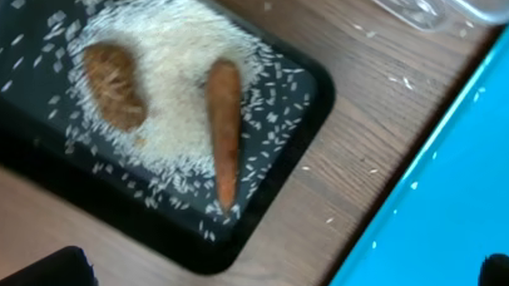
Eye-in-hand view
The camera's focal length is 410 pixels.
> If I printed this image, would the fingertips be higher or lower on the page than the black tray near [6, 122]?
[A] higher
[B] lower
[B]
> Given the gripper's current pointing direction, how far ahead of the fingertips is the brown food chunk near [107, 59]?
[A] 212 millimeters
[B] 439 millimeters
[A]
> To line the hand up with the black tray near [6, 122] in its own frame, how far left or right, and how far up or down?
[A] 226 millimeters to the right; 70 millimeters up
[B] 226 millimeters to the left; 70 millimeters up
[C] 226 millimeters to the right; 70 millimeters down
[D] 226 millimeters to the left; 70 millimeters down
[D]
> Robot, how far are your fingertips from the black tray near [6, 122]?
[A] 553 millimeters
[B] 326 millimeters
[B]
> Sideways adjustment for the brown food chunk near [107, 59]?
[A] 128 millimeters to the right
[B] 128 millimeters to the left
[B]
